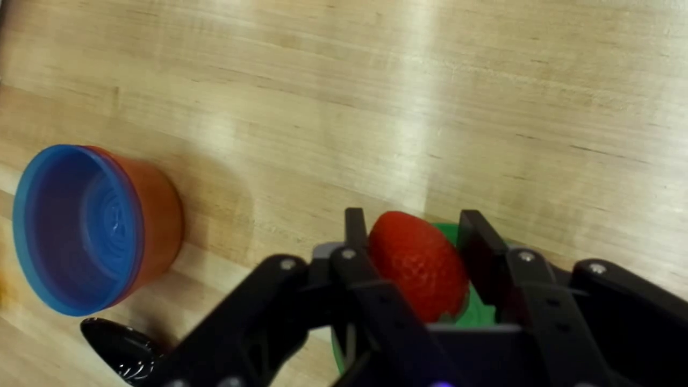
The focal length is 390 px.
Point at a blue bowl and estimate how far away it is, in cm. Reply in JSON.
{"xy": [77, 222], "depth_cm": 32.2}
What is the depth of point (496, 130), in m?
0.225
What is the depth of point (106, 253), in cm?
32.0
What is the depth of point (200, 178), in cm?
30.4
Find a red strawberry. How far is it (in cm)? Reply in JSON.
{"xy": [414, 256], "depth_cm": 14.7}
